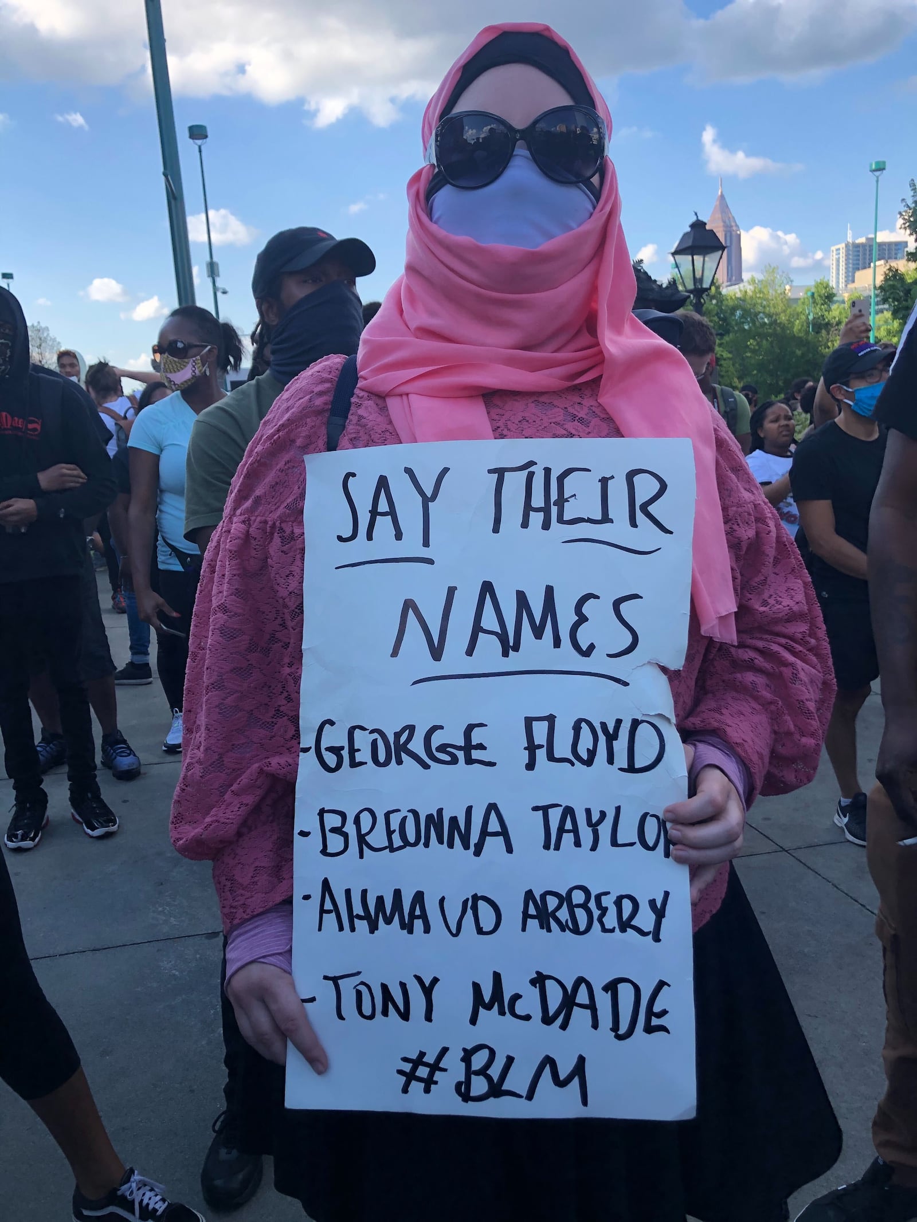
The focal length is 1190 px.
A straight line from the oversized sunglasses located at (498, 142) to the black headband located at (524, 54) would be 8.7 cm long.
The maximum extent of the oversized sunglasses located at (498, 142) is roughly 16.2 cm.
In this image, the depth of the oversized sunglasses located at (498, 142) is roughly 106.3 cm.
